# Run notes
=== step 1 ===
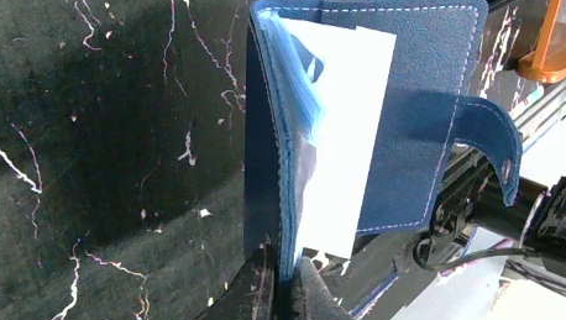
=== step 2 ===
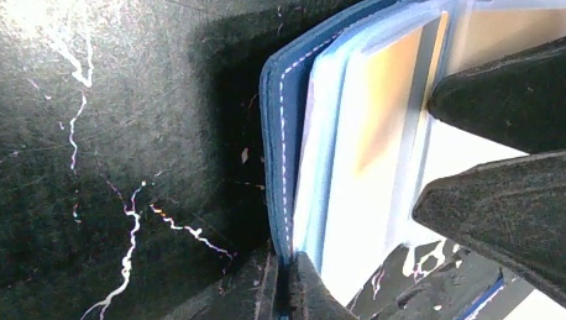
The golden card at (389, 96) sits 14.7 cm from the camera.
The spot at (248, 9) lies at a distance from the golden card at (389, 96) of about 5.0 cm.
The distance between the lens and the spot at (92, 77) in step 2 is 9.8 cm.
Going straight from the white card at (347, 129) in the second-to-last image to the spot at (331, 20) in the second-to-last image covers 3.7 cm.
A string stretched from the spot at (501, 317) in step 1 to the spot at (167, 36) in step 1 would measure 94.5 cm.
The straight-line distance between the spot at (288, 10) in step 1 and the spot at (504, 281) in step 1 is 84.0 cm.
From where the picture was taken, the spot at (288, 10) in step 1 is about 16.0 cm away.
